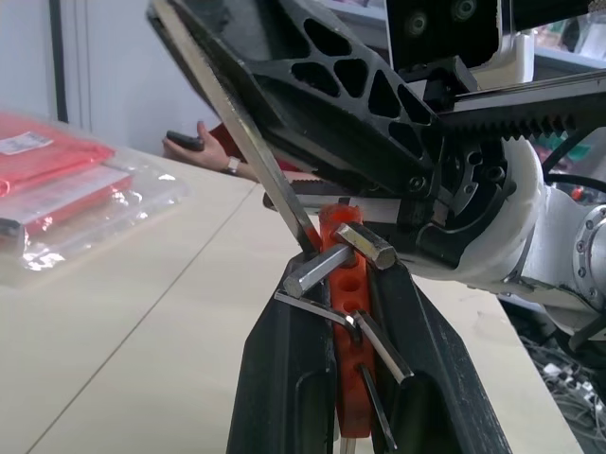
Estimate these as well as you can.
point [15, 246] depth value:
13 in
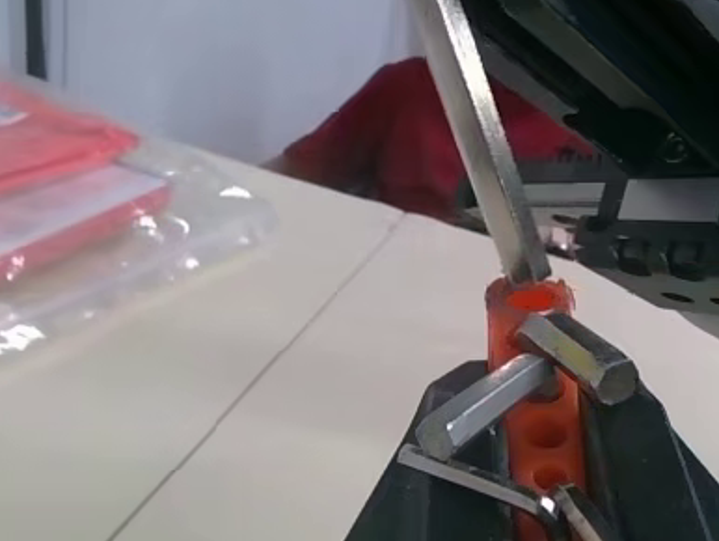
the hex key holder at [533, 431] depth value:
3 in
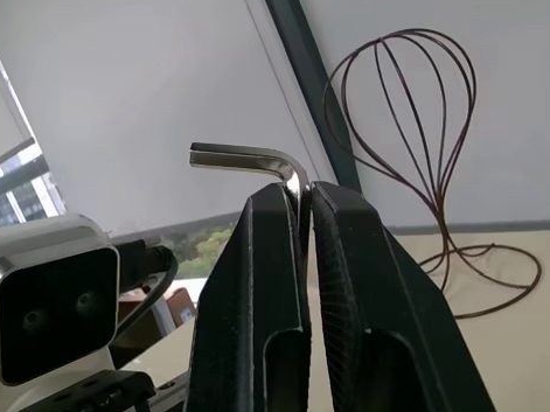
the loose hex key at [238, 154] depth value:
4 in
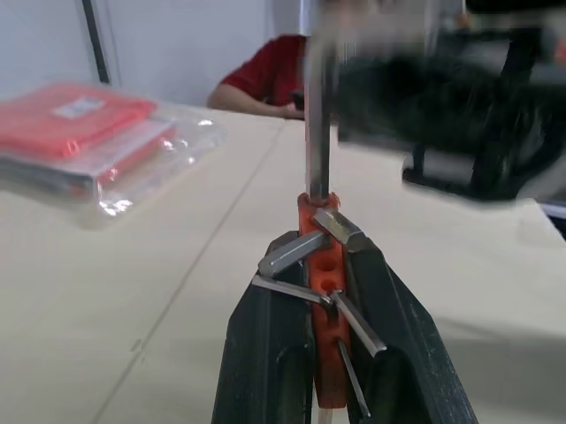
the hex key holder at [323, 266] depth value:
3 in
